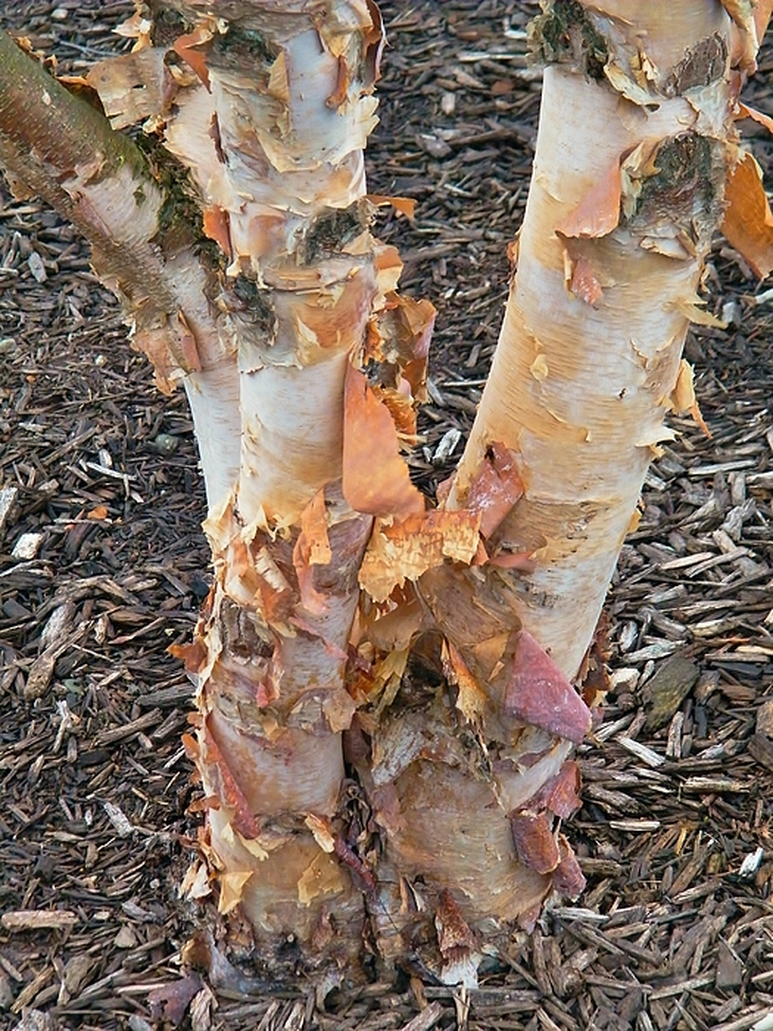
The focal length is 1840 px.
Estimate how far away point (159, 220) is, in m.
1.15
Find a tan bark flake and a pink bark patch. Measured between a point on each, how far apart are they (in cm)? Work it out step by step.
Tan bark flake: at (374, 455), depth ≈ 102.8 cm
Pink bark patch: at (544, 694), depth ≈ 115.6 cm
Gap in the image plane ≈ 18.0 cm
Depth gap = 115.6 - 102.8 = 12.8 cm
Distance = √(gap in the image plane² + depth gap²) = √(18.0² + 12.8²) = 22.1 cm
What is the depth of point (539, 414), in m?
1.08
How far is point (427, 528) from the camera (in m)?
1.09
